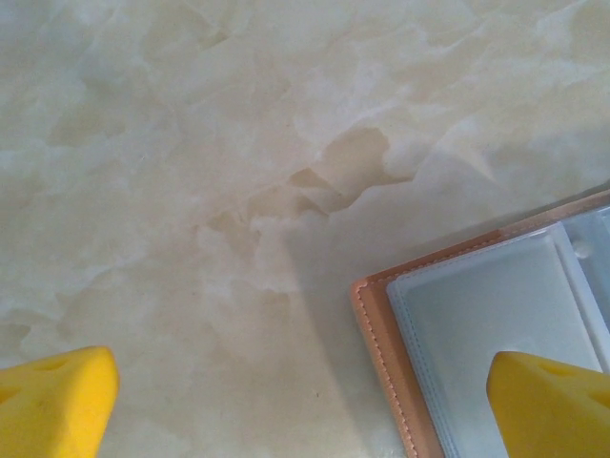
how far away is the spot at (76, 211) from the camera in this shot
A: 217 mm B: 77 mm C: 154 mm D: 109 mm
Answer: C
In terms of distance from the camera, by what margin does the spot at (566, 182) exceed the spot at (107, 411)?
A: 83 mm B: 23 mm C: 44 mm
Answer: C
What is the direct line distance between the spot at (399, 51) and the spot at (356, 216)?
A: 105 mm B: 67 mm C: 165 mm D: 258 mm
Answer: B
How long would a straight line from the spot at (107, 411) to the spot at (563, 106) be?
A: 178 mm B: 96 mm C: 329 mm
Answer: A
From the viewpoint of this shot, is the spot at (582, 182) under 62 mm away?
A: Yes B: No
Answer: B
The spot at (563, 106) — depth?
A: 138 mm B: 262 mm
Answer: A
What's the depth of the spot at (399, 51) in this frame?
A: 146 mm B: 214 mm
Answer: A
